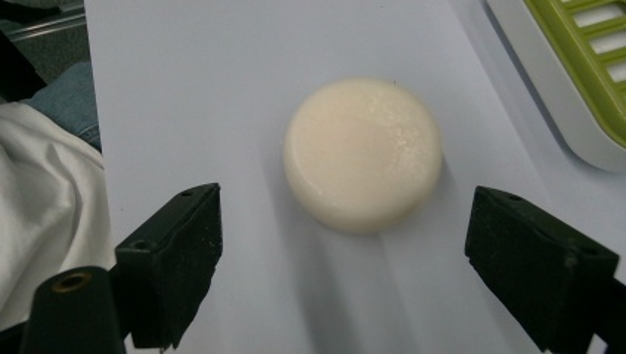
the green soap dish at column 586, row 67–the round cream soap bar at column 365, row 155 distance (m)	0.101
